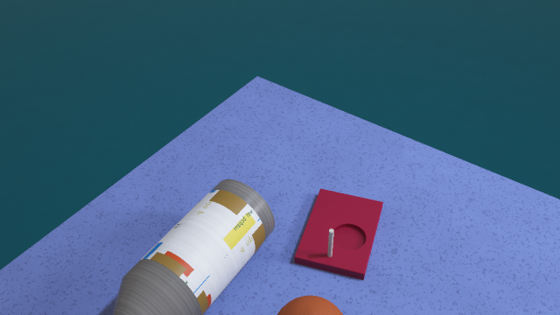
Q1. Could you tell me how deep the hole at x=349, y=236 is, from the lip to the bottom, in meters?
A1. 0.005m

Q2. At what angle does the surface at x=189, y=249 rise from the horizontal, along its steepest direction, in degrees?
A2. 13 deg

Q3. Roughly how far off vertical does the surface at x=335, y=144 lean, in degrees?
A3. 90 deg

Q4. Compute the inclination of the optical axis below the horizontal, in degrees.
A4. 42 deg

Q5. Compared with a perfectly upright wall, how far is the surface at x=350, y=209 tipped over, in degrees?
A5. 90 deg

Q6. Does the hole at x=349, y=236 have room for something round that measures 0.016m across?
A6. Yes

